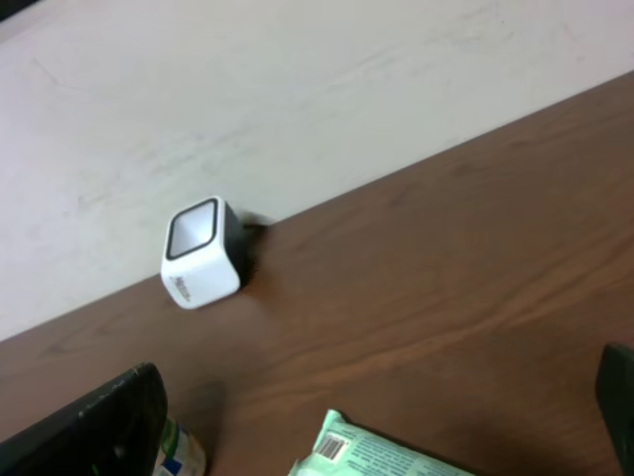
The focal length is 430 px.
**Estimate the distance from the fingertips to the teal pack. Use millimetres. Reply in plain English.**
From the end effector fingertips to the teal pack it is 180 mm.

